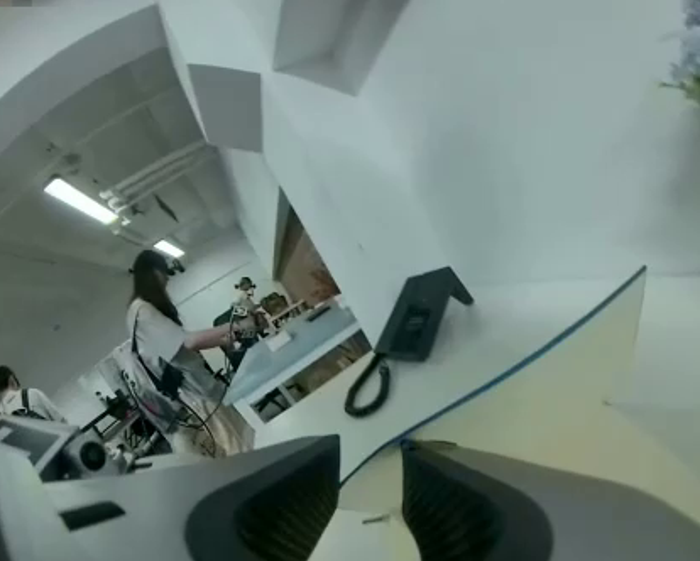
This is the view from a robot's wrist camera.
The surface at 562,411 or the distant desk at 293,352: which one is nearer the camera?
the surface at 562,411
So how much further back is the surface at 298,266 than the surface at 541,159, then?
90.4 in
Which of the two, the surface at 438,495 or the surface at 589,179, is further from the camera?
the surface at 589,179
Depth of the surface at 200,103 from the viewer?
25.3 in
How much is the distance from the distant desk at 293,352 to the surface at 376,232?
28.2 in
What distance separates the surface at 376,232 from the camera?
22.9 in
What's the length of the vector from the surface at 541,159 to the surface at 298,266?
95.8 in
